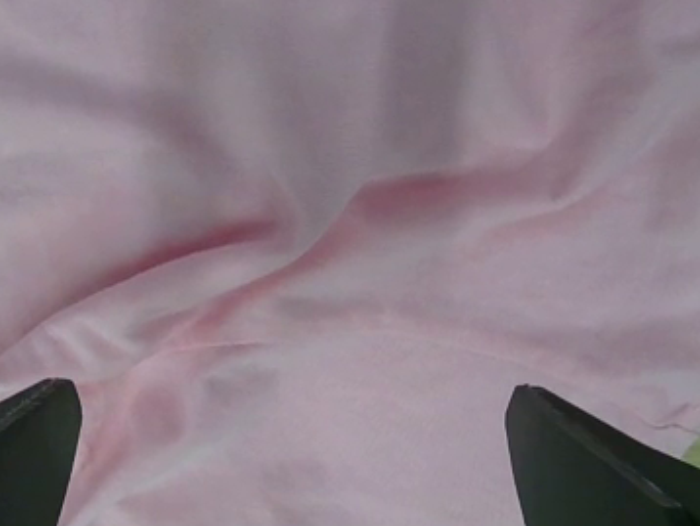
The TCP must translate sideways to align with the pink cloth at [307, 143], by 5 millimetres to the right.
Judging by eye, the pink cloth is 214 millimetres from the camera.
